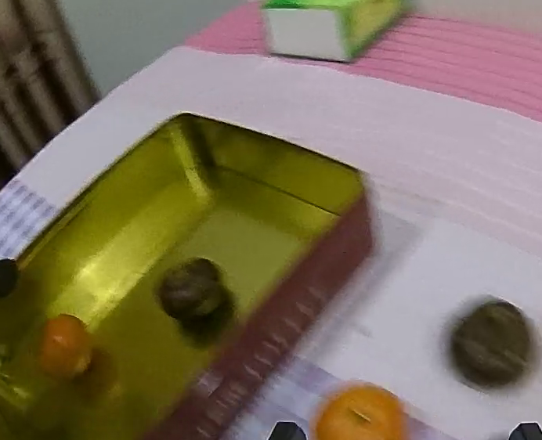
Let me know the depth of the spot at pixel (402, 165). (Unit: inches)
about 12.5 inches

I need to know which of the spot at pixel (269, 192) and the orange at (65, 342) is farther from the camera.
the spot at pixel (269, 192)

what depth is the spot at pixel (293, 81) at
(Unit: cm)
about 43.7 centimeters

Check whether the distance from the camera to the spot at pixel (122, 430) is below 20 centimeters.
no

